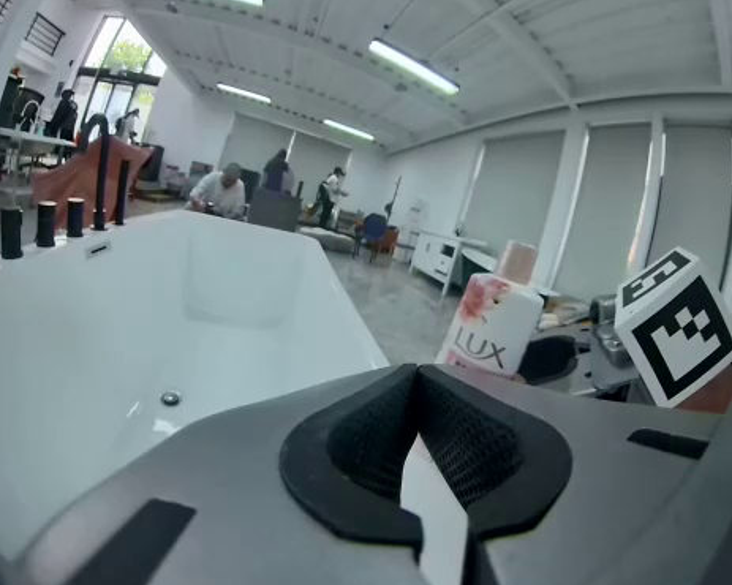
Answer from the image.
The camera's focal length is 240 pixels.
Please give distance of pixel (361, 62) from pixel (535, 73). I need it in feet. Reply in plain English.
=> Estimated: 7.4 ft.
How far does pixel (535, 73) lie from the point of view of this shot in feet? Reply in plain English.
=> Its depth is about 5.0 ft.
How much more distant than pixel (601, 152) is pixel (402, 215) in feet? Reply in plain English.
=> Estimated 11.1 ft.
